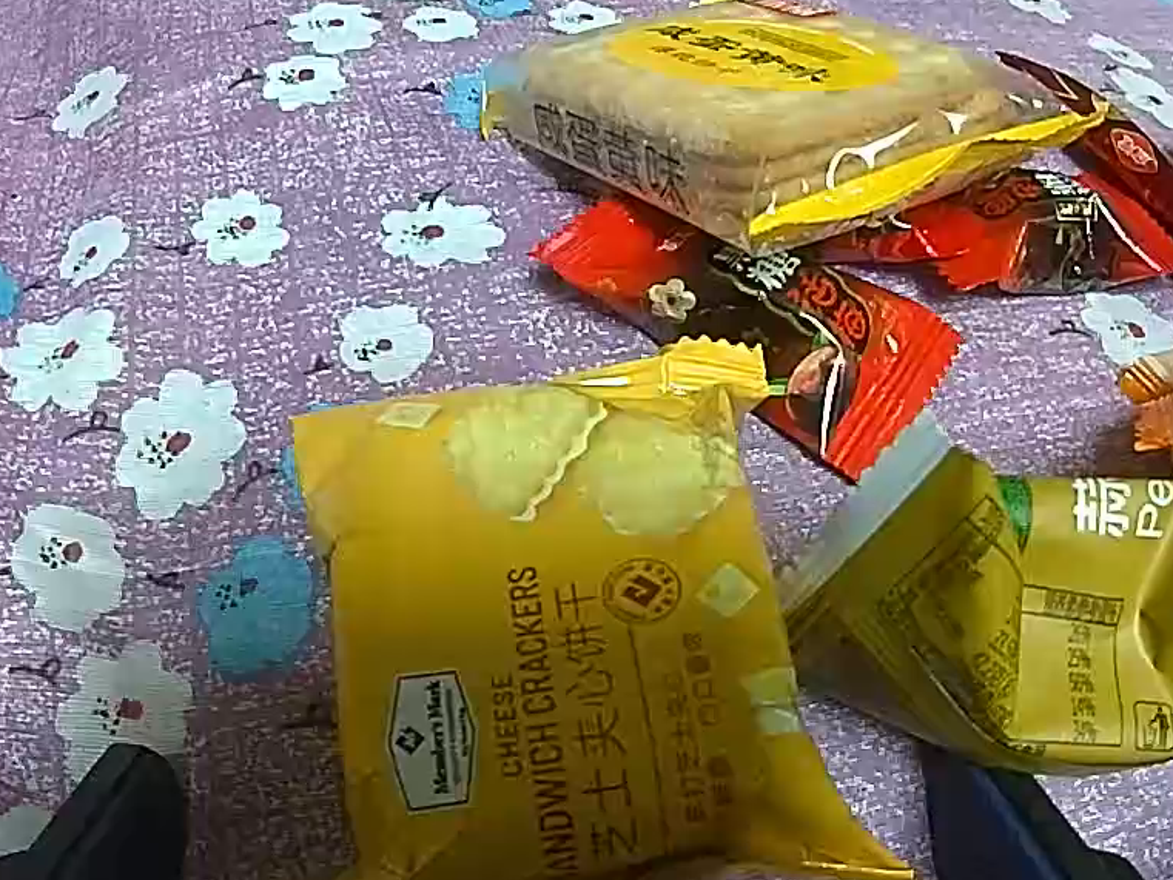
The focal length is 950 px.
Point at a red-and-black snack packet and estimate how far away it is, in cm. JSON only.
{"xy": [854, 355], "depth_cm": 14.0}
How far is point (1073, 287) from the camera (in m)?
0.160
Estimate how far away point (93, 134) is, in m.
0.184
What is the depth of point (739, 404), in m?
0.129
